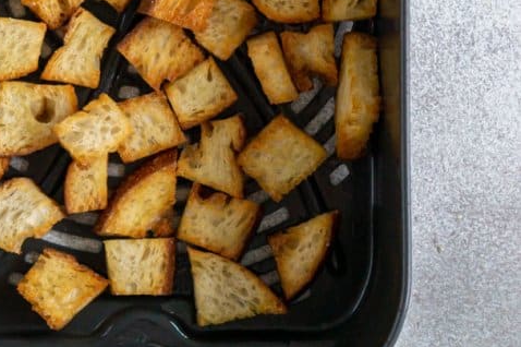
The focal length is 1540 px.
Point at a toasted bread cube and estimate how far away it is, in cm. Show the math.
Pixel: (355, 95)
Edge pixels: (350, 159), (362, 33)
Size in the image = √((362 - 350)² + (159 - 33)²) = 127 px
Actual size ≈ 4.1 cm
Distance from the camera = focal length × actual size / size in the image = 1540 × 4.1 / 127 = 49.7 cm
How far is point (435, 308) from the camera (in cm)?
53.9
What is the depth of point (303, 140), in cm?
50.1
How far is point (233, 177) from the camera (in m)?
0.505
